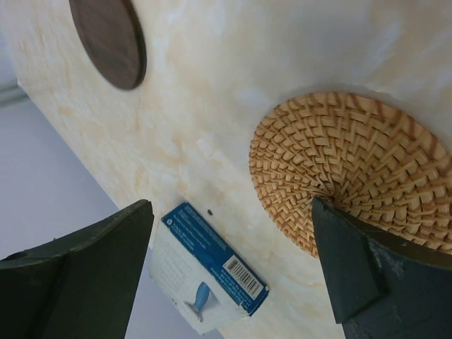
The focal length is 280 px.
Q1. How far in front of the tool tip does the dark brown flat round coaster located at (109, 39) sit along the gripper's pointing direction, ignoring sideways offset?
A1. About 12.6 cm.

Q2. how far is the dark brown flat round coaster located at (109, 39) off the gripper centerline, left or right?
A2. Left: 9.3 cm.

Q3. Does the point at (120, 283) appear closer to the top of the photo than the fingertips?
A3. No.

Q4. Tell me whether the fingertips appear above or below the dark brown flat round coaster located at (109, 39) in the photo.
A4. Below.

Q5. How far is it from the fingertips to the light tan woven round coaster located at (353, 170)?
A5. About 6.3 cm.

